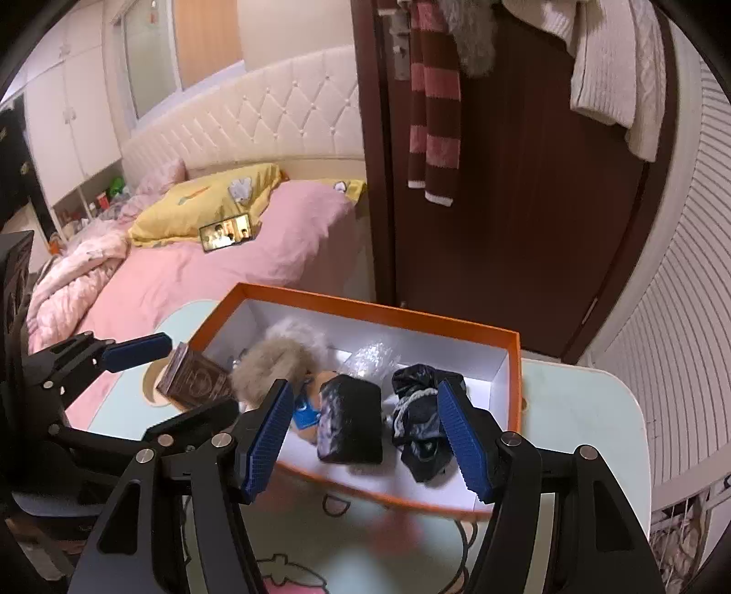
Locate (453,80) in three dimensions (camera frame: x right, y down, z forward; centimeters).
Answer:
(17.6, -45.9, 40.1)

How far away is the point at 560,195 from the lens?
522mm

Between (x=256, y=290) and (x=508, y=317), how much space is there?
2.773 feet

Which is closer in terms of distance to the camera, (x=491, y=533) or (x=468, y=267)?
(x=491, y=533)

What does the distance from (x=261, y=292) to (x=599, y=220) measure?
76.2cm

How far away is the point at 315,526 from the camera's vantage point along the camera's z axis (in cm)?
15.1

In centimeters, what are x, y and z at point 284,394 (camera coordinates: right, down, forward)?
(-3.2, 3.3, 10.4)

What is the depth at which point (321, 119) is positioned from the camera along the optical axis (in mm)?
664

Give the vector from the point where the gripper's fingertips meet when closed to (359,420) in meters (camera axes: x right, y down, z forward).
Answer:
(-0.004, 0.031, 0.034)

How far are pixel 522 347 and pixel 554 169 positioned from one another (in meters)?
0.641

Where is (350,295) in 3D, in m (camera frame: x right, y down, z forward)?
(-0.046, -0.045, 0.865)

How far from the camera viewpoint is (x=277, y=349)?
0.193 metres

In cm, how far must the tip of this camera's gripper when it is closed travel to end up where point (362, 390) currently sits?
5.1

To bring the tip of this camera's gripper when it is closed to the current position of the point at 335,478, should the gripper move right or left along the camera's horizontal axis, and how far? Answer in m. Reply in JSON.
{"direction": "left", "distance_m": 0.022}

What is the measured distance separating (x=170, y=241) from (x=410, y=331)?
87.1 cm

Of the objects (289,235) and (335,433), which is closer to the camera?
(335,433)

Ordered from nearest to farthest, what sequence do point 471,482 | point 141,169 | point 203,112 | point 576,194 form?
point 471,482 → point 576,194 → point 203,112 → point 141,169

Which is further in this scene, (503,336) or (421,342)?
(421,342)

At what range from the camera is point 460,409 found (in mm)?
91

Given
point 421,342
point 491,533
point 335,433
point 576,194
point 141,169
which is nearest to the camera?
point 491,533

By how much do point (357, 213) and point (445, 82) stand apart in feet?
1.479

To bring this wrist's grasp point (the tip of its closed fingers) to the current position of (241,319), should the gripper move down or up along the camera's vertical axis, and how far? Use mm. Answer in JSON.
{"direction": "up", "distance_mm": 28}

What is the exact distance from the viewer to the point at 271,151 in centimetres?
80.8

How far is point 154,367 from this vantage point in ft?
0.861

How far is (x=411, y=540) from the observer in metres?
0.140

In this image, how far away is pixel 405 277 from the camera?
951mm

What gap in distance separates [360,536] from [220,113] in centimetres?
120.4
